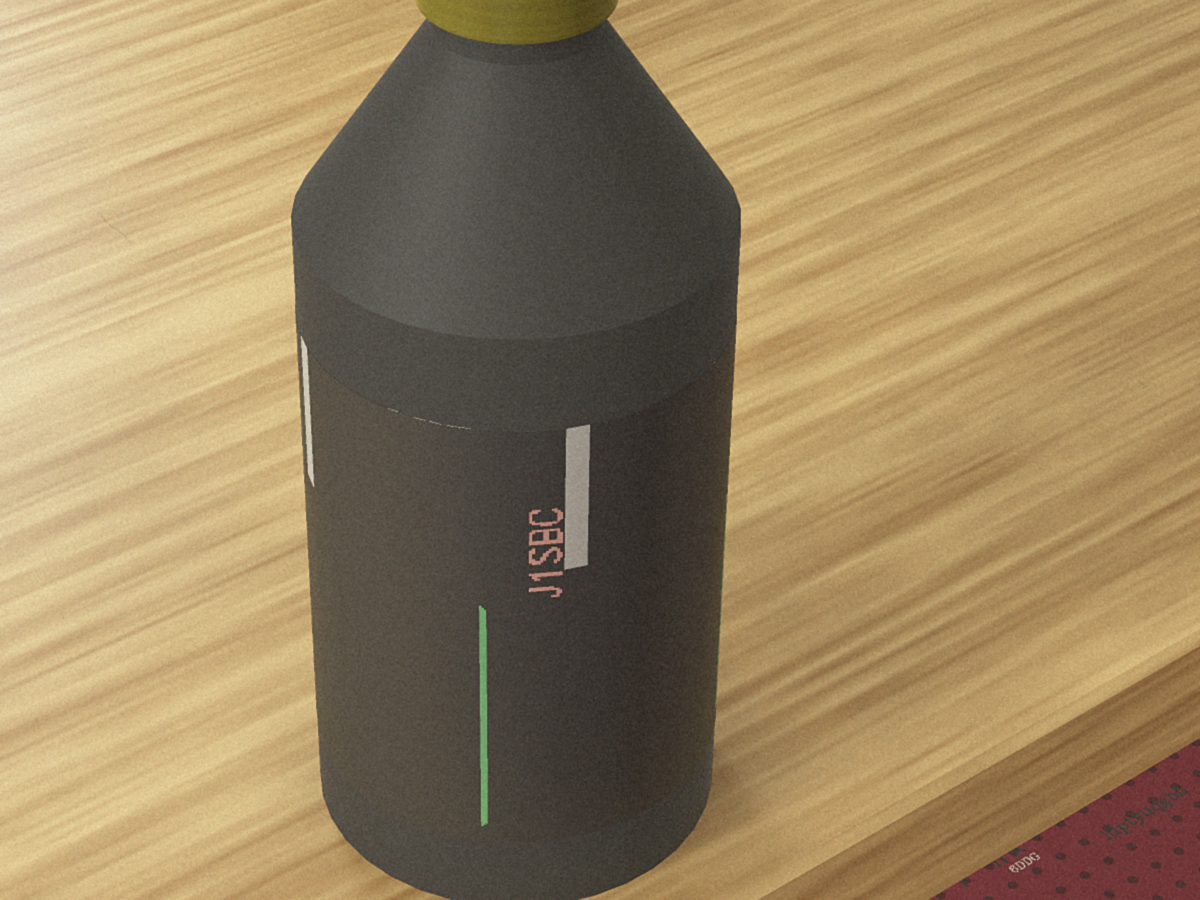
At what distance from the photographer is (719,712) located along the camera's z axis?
542mm

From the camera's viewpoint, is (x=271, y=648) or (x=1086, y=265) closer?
(x=271, y=648)

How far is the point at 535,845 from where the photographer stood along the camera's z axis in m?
0.49

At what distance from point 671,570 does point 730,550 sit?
4.28 inches

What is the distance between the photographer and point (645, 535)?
1.517 ft

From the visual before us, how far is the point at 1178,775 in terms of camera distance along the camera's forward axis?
1.72 metres

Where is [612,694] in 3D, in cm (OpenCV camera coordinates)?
(0.2, 3.9, 47.8)

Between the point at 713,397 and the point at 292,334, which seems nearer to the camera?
the point at 713,397

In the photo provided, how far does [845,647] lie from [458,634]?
0.11 meters

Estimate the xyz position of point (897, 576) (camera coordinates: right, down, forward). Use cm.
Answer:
(5.7, 2.4, 57.4)

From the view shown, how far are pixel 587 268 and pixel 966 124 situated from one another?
11.68 inches

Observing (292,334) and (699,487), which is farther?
(292,334)

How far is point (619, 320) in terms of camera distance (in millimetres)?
436

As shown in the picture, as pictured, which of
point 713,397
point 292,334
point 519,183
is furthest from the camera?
point 292,334

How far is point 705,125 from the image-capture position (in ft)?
2.33

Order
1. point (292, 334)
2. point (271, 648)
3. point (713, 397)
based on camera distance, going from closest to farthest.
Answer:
point (713, 397), point (271, 648), point (292, 334)

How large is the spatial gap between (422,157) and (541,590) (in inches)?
2.81

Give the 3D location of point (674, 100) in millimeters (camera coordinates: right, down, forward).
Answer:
(18, -84, 719)

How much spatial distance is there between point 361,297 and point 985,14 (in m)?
0.35

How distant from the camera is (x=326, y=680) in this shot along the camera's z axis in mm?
497

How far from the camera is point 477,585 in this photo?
0.46 metres

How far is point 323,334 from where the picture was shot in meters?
0.45

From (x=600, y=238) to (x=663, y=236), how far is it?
0.036 ft
